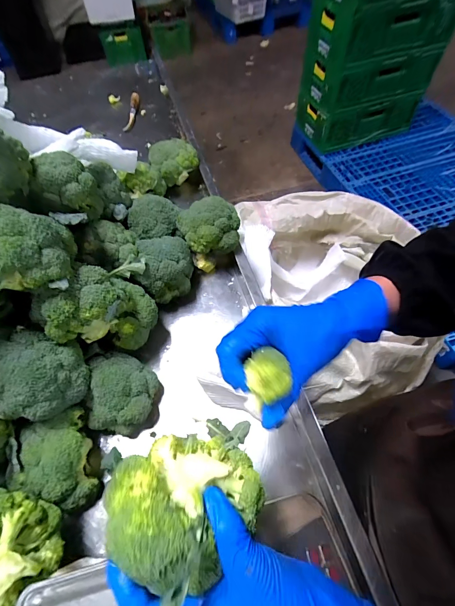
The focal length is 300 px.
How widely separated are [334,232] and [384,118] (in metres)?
1.573

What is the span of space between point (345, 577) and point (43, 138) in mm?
788

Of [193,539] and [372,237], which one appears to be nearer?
[193,539]

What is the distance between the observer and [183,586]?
176mm

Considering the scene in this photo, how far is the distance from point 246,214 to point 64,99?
2.694 ft

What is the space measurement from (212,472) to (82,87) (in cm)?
136.9

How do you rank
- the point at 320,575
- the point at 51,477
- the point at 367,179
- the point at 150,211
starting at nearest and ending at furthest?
the point at 320,575 → the point at 51,477 → the point at 150,211 → the point at 367,179

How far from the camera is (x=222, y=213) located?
0.582m

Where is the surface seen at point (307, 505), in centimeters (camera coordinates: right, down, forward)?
(10.1, 25.8, 38.3)

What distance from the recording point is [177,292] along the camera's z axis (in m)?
0.570

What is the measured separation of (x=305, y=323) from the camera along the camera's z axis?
26.0cm

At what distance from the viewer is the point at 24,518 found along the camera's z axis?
353 mm

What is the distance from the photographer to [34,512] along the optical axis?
0.362m

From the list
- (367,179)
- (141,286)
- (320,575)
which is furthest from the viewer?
(367,179)

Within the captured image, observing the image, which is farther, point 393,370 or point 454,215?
point 454,215

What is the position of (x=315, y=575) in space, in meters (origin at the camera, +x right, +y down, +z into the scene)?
(0.066, 0.203, 0.225)

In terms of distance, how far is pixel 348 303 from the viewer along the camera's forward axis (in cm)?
27.3

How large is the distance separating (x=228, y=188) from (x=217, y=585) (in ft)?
7.199

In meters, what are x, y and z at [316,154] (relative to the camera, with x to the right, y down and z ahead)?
(0.597, -0.999, 2.022)

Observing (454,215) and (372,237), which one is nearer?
(372,237)

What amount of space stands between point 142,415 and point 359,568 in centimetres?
33.2

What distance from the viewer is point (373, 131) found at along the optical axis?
200.5 cm

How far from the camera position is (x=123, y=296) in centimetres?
46.0
